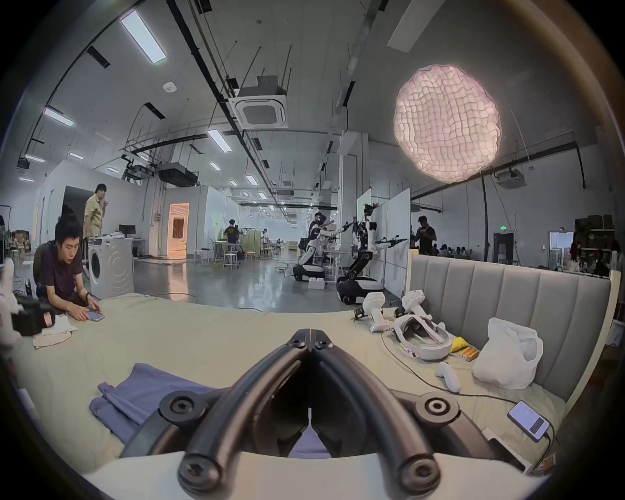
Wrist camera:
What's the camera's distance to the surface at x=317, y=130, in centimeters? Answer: That's 562.5 centimeters.
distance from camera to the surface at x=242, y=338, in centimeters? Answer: Looks like 66.3 centimeters.
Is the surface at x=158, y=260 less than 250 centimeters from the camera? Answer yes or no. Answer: no
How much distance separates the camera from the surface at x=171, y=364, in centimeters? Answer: Close to 39.7 centimeters.
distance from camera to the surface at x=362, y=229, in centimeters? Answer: The surface at x=362, y=229 sits about 268.8 centimeters away.
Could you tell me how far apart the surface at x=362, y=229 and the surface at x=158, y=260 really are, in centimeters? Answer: About 655.6 centimeters.
